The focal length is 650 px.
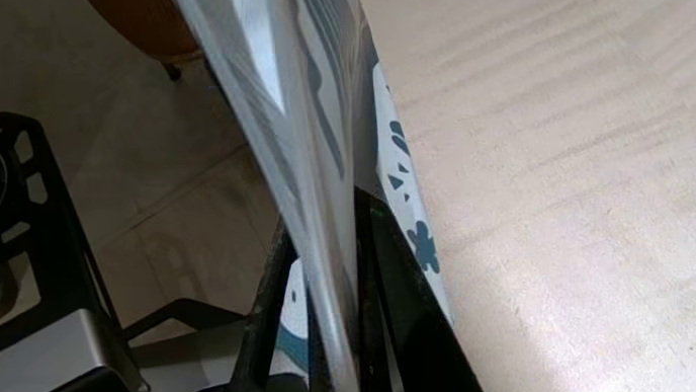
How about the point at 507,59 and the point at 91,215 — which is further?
the point at 91,215

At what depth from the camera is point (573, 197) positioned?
27.1 cm

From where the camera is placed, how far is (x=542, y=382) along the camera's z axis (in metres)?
0.252

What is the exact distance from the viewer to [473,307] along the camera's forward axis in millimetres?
268

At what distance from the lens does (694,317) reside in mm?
247

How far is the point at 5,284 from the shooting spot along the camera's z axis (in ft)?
1.761

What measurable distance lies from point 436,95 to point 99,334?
0.350 metres

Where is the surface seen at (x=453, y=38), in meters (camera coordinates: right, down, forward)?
(0.047, -0.072, 0.308)

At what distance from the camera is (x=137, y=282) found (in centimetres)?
119.5

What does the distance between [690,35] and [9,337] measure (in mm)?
513

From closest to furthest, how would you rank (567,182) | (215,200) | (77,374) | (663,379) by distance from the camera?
1. (663,379)
2. (567,182)
3. (77,374)
4. (215,200)

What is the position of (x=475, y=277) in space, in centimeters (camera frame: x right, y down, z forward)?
(5.1, 3.3, 27.0)

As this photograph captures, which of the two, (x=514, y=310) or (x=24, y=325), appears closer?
(x=514, y=310)

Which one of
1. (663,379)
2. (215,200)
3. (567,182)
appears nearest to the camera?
(663,379)

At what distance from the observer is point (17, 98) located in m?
1.446

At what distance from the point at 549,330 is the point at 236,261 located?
942mm

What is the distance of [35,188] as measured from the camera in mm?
573

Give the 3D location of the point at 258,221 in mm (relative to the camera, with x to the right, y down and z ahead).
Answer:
(-165, 45, 1165)

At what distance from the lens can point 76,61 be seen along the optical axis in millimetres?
1424

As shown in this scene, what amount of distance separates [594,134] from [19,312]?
0.470 m

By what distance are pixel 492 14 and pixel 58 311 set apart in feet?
1.338

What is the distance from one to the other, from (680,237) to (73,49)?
1446mm

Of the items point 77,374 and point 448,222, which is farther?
point 77,374
